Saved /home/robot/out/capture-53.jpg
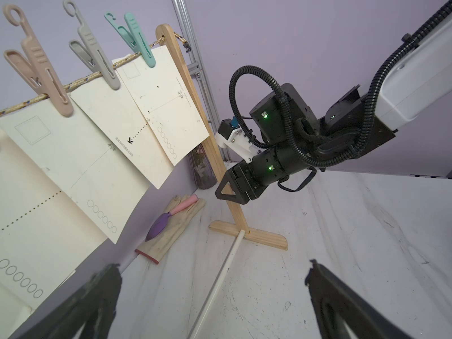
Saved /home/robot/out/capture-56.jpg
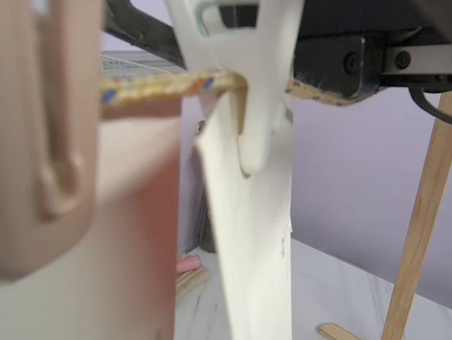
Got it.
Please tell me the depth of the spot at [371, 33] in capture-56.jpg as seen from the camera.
Approx. 12.2cm
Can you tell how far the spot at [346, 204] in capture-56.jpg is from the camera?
Approx. 78.1cm
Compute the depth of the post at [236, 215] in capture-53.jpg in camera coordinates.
Approx. 47.9cm
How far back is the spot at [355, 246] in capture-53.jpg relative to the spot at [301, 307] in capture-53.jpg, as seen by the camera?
Approx. 6.3cm
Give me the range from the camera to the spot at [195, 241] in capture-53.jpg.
Approx. 55.0cm
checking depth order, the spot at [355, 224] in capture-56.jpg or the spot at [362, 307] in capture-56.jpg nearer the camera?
The spot at [362, 307] in capture-56.jpg
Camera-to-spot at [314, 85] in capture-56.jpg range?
Approx. 13.8cm
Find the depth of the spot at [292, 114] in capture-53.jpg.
Approx. 26.1cm
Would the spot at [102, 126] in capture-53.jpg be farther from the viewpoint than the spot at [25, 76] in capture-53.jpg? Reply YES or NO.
YES
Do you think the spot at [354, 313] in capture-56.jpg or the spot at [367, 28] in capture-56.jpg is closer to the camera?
The spot at [367, 28] in capture-56.jpg
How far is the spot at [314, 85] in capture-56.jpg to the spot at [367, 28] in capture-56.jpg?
Approx. 2.8cm
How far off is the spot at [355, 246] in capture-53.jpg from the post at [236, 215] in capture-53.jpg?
Approx. 26.1cm
